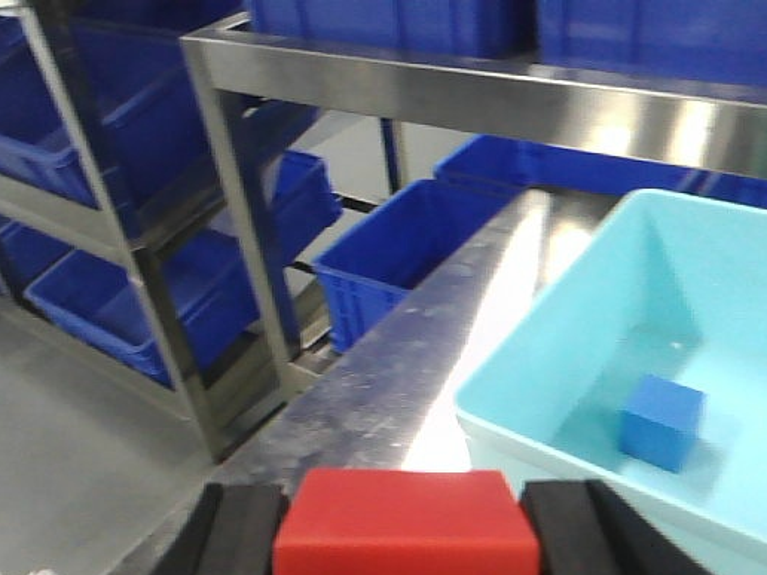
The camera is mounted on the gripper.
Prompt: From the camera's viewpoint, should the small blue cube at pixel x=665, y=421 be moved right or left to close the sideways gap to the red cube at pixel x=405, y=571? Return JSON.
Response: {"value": "left"}

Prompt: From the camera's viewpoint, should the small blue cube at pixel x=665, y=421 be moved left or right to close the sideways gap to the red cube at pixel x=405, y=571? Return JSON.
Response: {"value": "left"}

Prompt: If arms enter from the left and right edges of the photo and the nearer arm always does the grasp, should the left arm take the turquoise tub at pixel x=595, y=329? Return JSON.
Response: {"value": "no"}

